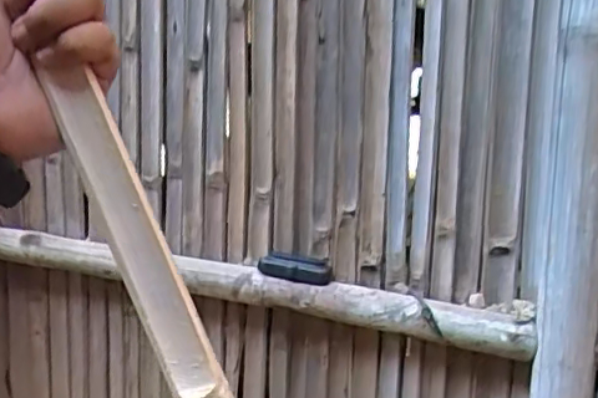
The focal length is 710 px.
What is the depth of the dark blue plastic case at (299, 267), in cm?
105.3
